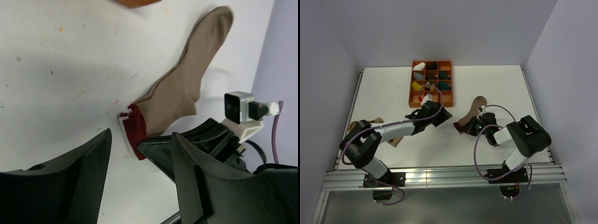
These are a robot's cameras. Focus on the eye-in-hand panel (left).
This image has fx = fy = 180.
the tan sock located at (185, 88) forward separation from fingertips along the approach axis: 14 centimeters
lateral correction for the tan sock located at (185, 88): right
